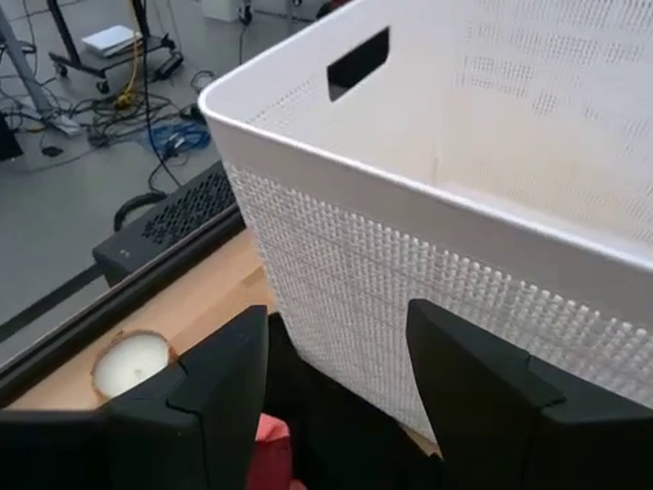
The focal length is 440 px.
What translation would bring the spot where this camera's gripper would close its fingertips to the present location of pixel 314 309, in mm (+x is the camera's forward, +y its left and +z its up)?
(163, 11, -20)

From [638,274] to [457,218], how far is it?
5.4 cm

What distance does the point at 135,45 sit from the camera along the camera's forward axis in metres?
2.691

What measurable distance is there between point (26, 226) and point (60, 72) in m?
1.627

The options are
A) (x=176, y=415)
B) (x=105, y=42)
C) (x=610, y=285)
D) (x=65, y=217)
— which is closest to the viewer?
(x=176, y=415)

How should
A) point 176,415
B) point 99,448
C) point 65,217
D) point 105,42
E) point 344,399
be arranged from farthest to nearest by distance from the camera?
point 105,42 → point 65,217 → point 344,399 → point 176,415 → point 99,448

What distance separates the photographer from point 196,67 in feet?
9.281

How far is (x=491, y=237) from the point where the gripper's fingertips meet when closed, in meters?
0.072

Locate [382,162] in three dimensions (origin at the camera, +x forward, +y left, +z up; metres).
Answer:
(0.379, -0.047, 0.070)

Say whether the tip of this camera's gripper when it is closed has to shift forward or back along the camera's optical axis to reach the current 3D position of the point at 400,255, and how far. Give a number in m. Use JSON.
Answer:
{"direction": "forward", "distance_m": 0.079}

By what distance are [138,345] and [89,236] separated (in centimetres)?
152.8

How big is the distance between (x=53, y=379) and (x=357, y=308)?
0.282 metres

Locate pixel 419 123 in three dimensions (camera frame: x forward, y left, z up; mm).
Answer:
(410, -85, 112)

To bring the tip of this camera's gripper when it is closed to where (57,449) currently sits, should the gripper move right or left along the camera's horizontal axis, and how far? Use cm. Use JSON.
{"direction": "left", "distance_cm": 2.5}

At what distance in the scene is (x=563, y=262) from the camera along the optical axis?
14.3cm

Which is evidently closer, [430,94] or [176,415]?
[176,415]

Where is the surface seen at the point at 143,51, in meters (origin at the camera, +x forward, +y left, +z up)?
(2.685, 1.144, 1.211)

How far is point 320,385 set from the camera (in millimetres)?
331

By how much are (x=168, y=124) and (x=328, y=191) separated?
2.299m

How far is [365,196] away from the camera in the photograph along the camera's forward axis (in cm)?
17.6

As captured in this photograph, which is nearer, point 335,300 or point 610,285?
point 610,285

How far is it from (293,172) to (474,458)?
140 millimetres

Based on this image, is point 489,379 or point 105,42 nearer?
point 489,379

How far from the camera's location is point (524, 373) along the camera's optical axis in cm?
7.1

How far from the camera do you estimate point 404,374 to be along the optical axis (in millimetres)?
262

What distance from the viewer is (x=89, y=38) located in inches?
109.36

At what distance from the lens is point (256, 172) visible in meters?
0.209
